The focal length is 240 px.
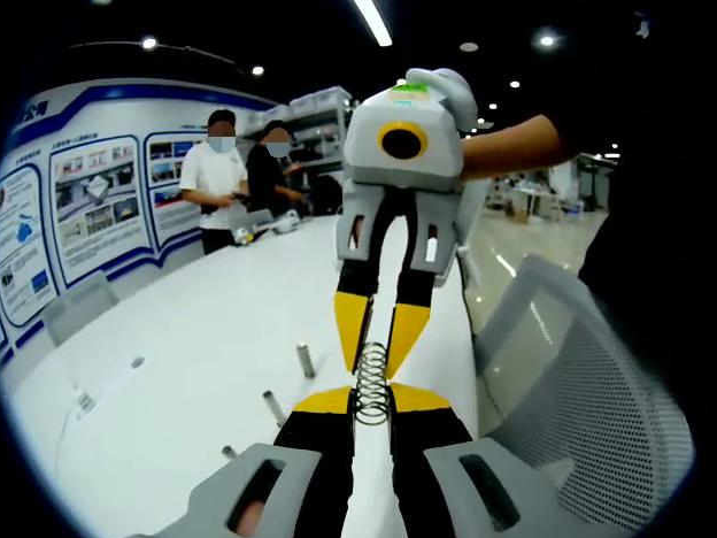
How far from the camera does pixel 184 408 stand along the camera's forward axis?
24.2 centimetres

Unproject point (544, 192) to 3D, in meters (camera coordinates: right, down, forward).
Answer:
(3.499, -1.468, 3.458)

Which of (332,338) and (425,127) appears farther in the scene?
(332,338)

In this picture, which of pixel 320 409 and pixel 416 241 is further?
pixel 416 241

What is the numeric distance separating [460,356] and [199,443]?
379 millimetres

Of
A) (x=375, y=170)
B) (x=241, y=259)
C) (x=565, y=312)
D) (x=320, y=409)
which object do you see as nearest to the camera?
(x=320, y=409)

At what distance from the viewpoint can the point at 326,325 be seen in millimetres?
438

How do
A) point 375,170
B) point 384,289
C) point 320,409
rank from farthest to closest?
point 384,289 → point 375,170 → point 320,409

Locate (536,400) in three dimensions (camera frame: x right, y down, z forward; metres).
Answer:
(0.191, 0.142, 0.182)

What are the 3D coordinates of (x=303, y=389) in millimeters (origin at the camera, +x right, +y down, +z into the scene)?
(-74, 162, 295)

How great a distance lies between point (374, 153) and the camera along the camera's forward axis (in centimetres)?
13.5

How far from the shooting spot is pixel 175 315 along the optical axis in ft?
1.674

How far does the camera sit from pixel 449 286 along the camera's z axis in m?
0.528

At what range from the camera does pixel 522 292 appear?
26.9 cm

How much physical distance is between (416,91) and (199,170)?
1545mm

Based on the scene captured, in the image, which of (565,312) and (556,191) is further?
(556,191)

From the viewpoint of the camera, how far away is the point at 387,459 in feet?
0.622

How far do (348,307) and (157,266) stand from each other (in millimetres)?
2377

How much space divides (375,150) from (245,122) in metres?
3.328

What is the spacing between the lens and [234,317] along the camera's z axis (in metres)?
0.489

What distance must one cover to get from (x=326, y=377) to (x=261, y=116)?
9.727ft

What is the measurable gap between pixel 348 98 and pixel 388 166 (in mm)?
2727

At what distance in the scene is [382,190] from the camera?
164 mm
